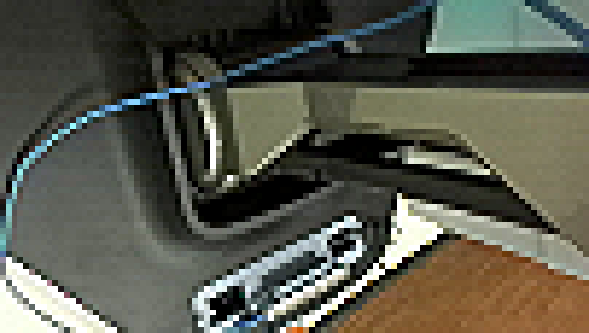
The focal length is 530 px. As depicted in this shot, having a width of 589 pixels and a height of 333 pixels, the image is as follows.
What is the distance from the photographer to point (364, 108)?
0.311 meters

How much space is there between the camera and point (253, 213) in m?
0.521

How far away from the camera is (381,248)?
65.6 cm

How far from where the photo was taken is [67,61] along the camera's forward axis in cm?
43.0

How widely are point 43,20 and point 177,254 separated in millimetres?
225

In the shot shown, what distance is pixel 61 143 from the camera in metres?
0.431

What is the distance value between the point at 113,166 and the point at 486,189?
1.022 feet

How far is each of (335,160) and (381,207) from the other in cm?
31.1

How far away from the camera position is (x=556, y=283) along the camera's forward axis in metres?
1.701

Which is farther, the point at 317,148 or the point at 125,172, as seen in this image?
the point at 125,172

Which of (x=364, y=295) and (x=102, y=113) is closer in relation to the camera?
(x=102, y=113)

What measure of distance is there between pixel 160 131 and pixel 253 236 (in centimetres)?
15.3

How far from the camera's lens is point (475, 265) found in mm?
1411

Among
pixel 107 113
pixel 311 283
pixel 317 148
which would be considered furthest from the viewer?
pixel 311 283

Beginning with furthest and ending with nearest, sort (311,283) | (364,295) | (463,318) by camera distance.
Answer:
(463,318) → (364,295) → (311,283)

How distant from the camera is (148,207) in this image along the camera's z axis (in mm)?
469

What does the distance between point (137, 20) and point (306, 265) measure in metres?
0.305

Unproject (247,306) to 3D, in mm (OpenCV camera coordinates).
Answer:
(-47, 141, 537)

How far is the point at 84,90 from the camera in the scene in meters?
0.437

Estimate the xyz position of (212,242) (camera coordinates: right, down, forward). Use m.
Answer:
(-0.078, 0.073, 0.512)

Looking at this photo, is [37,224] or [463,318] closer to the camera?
[37,224]

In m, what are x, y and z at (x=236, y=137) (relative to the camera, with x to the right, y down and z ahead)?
(-0.044, -0.022, 0.406)

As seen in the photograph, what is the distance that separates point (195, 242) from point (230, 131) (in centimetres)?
13.9
